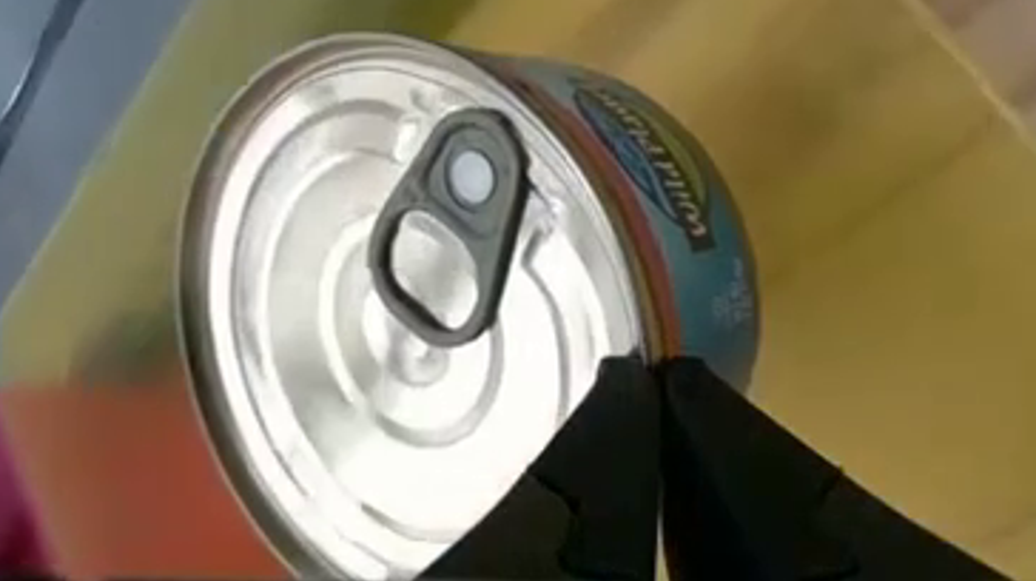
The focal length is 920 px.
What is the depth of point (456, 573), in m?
0.058
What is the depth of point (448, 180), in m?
0.125
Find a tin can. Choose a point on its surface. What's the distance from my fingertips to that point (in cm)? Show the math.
Where the fingertips would meet: at (660, 397), depth ≈ 10.9 cm
Tin can: at (462, 232), depth ≈ 12.3 cm
Forward = object depth − fingertip depth = 12.3 − 10.9 = 1.4 cm
Right of the fingertips ≈ -2.5 cm
Down from the fingertips ≈ -2.0 cm
Distance = √(forward² + right² + down²) = √(1.4² + (-2.5)² + (-2.0)²) = 3.5 cm
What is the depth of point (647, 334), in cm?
11.0
